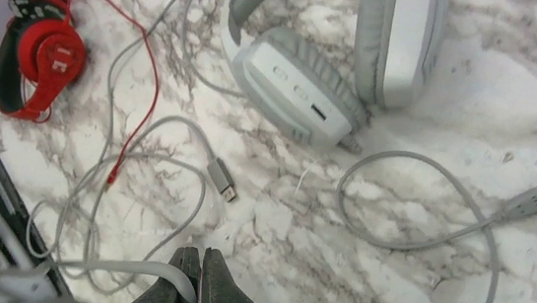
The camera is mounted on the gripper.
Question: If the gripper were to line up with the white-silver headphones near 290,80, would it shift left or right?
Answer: right

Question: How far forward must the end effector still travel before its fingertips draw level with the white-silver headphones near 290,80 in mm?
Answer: 191 mm

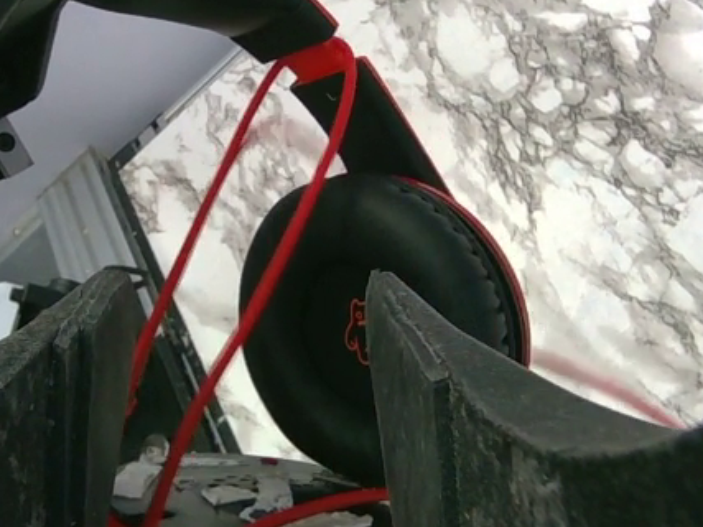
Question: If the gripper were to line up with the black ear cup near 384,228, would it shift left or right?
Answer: right

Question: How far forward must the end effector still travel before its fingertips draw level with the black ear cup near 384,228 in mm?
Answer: 36 mm

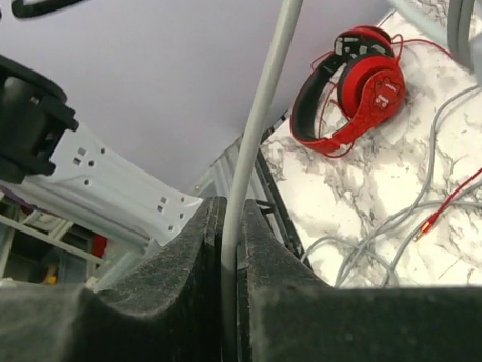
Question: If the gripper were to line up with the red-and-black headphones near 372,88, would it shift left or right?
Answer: right

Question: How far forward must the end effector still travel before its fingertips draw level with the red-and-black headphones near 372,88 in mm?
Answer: 334 mm

